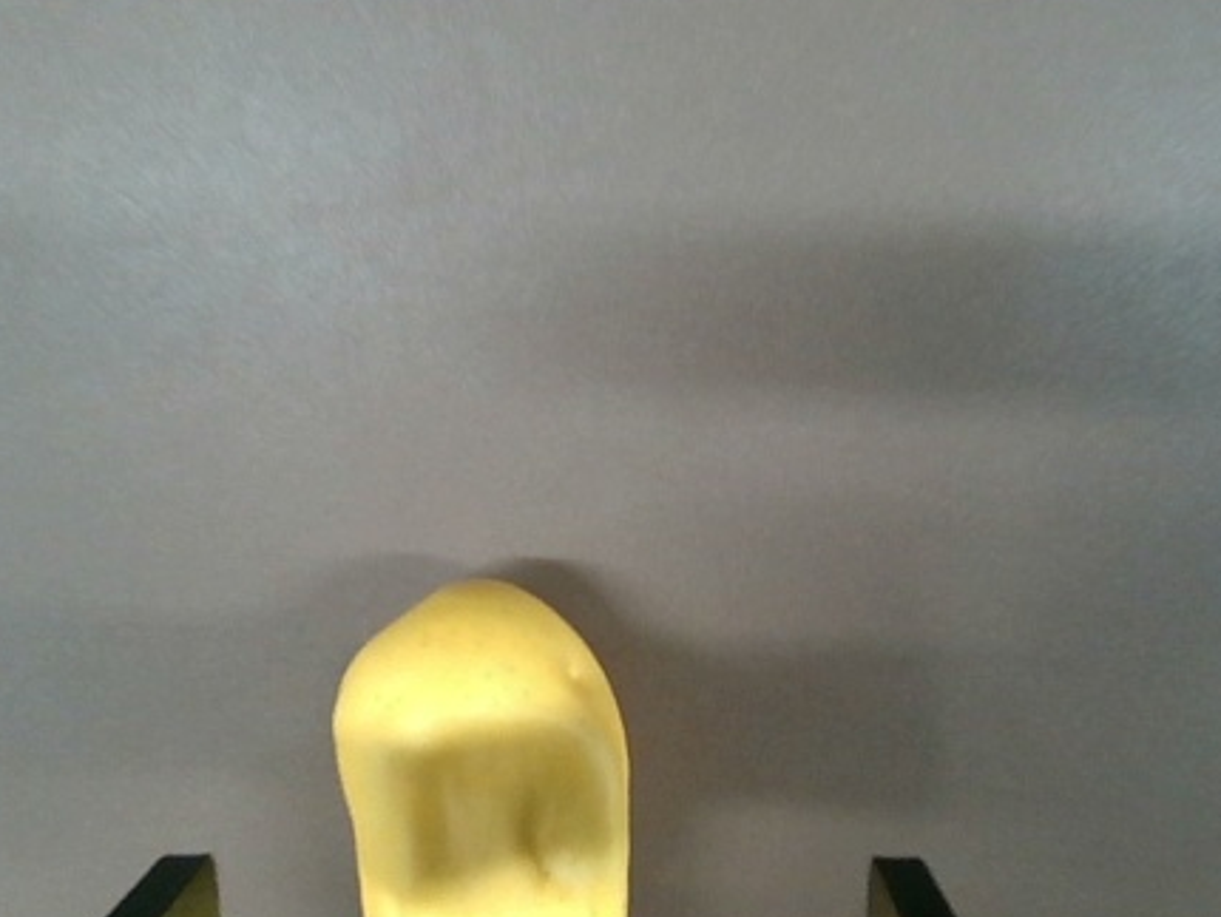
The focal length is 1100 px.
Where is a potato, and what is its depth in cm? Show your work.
Pixel: (484, 821)
Endpoints: (356, 851), (628, 805)
Size in the image = sqrt((628 - 356)^2 + (851 - 805)^2) = 276 px
Actual size ≈ 4.8 cm
Depth = focal length * actual size / size in the image = 1100 * 4.8 / 276 = 19.1 cm
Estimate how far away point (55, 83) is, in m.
0.210
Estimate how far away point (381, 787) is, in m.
0.183
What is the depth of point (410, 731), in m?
0.179
